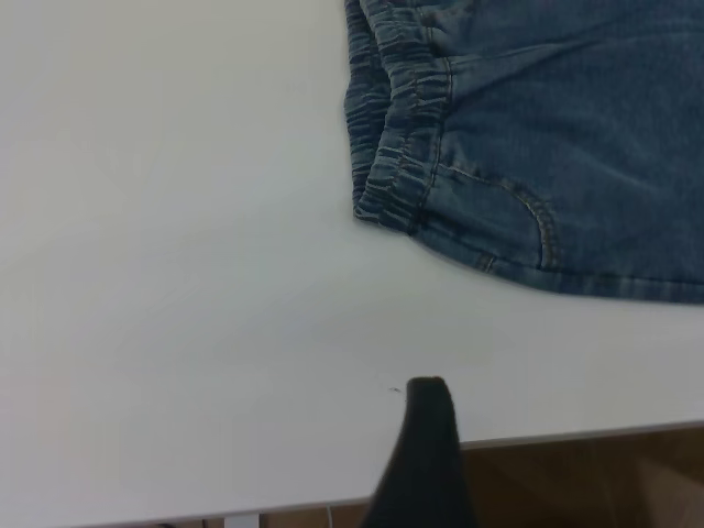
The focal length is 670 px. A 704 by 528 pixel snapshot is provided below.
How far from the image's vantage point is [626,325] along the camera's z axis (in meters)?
0.413

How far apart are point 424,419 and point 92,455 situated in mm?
338

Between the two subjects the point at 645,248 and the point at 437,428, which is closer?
the point at 437,428

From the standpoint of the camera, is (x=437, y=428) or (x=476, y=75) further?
(x=476, y=75)

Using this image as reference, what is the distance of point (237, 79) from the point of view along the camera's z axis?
509 mm

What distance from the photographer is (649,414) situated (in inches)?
15.08

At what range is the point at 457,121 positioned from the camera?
1.493 feet

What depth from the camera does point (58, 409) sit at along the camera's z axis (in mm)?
408

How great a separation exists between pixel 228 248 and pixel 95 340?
102 millimetres

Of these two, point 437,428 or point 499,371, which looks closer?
point 437,428

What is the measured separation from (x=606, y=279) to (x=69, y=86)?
409 millimetres

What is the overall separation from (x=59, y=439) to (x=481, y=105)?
0.339 metres

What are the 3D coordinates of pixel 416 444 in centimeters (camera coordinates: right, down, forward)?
(0.8, 2.6, 10.0)

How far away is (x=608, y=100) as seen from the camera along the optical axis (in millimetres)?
462

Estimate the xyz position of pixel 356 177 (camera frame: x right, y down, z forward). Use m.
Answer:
(-0.002, -0.065, 0.461)

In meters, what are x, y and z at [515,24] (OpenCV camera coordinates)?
(0.110, -0.176, 0.481)

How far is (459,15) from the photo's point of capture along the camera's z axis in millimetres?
485

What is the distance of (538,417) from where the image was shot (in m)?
0.386

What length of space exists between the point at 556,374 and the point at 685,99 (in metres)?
0.215

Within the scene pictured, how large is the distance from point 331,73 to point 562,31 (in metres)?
0.168

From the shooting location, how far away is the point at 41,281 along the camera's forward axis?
1.482 feet
